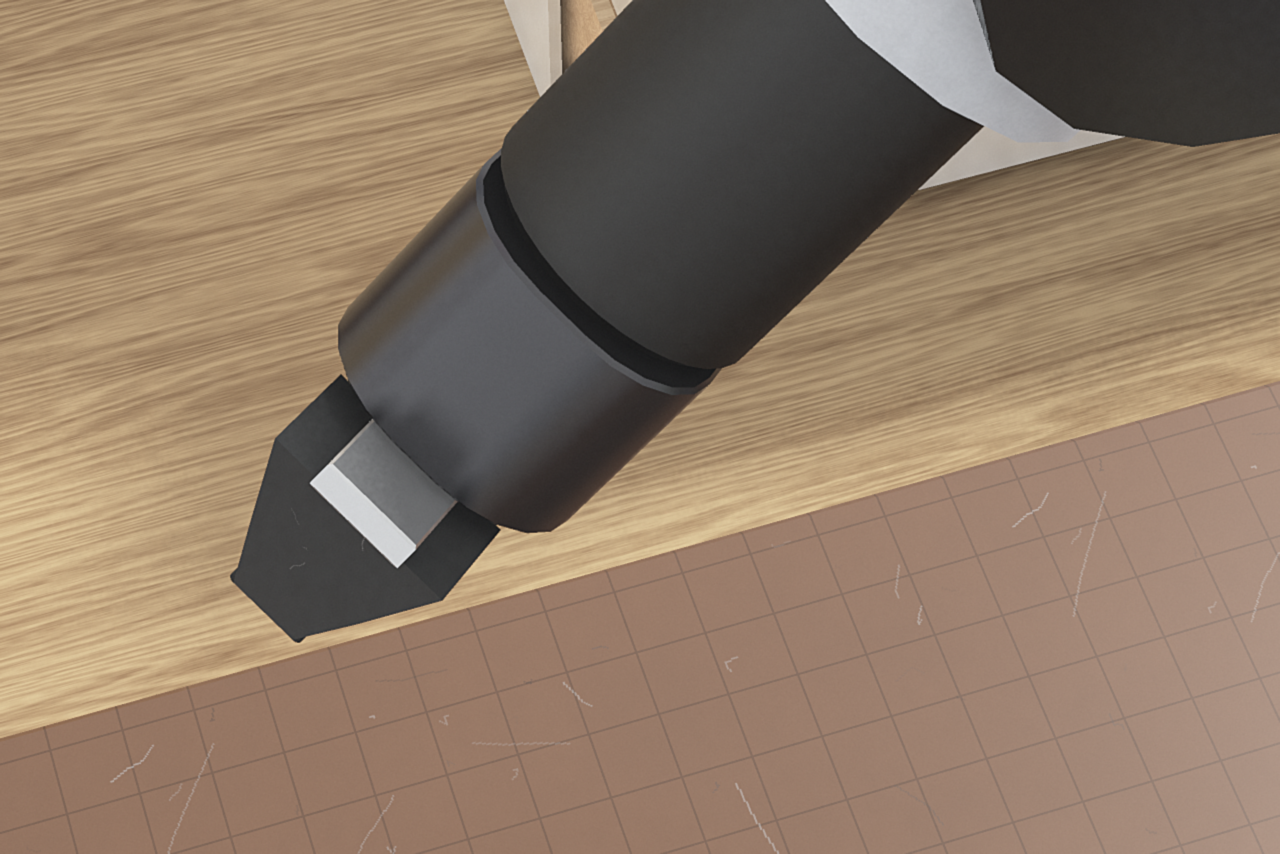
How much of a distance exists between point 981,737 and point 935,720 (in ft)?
0.037

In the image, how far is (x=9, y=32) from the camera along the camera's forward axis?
180.0 cm

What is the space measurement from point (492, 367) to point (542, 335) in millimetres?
11

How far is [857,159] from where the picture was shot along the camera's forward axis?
578mm

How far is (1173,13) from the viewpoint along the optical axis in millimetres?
535

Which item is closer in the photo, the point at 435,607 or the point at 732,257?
the point at 732,257

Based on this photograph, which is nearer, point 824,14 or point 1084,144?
point 824,14

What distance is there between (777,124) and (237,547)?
1.091 metres

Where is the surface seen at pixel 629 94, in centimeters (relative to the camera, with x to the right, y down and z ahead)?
(-0.2, -5.5, 58.6)

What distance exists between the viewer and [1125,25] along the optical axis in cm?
53.5

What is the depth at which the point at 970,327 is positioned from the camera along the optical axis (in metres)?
1.706

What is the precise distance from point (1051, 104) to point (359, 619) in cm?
15.8

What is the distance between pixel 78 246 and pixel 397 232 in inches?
6.08

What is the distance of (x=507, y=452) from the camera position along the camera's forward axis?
1.995 feet

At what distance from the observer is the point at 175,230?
173.5 centimetres

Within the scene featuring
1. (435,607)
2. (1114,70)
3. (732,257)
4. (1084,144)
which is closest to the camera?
(1114,70)

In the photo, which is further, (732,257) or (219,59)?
(219,59)

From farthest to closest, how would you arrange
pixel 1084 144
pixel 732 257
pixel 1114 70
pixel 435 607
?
pixel 1084 144 > pixel 435 607 > pixel 732 257 > pixel 1114 70

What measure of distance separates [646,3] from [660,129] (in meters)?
0.024

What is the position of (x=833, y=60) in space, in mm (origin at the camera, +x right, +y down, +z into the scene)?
(31, -58, 567)

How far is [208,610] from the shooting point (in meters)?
1.623

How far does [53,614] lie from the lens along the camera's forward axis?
1.622 meters

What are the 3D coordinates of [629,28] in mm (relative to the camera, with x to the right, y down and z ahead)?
(-2, -66, 592)
